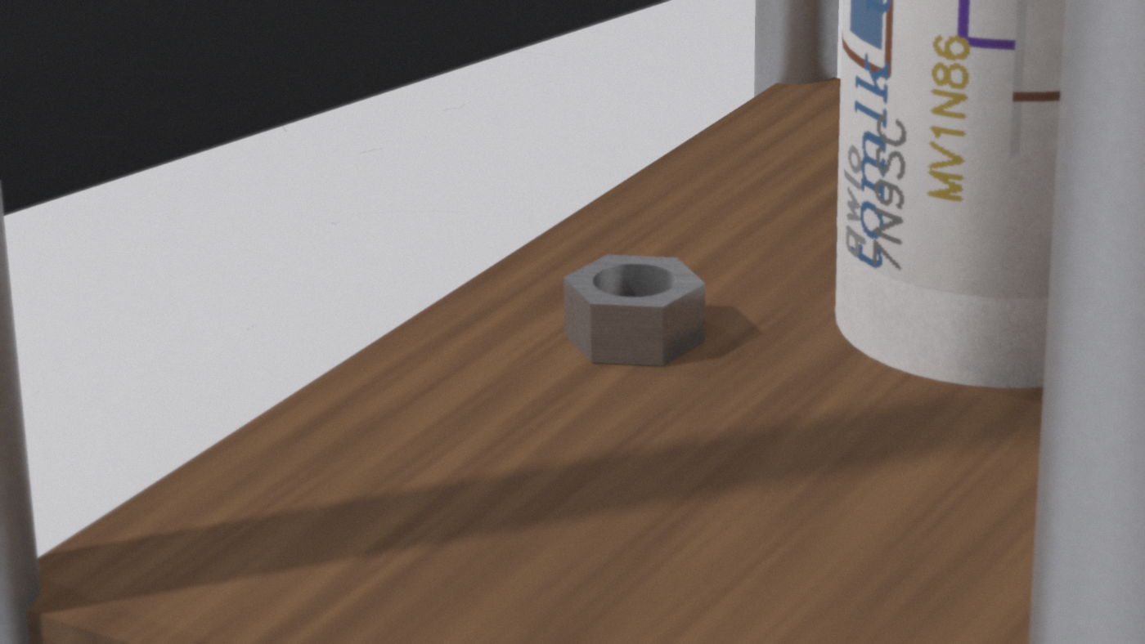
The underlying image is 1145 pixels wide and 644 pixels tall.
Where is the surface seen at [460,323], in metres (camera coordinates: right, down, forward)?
(-0.018, 0.000, 0.477)

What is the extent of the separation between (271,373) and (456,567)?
0.335 ft

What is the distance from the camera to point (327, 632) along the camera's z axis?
0.39 m

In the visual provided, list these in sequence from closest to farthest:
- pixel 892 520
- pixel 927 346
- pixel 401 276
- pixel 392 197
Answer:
pixel 892 520 → pixel 927 346 → pixel 401 276 → pixel 392 197

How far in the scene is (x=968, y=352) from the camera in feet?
1.48

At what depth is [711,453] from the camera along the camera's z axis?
0.43 m

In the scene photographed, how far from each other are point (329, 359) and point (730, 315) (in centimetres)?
7.1

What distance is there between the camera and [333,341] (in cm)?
50.8

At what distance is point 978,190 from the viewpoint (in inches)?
17.33

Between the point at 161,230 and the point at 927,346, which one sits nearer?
the point at 927,346

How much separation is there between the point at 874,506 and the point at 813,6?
174mm

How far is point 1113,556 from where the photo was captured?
295 millimetres

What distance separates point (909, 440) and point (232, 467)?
3.88 inches

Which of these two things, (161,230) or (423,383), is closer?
(423,383)

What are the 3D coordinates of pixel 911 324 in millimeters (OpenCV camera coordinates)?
(51, 0, 454)

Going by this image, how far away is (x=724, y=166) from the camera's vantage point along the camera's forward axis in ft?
1.76

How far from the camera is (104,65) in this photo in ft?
10.47
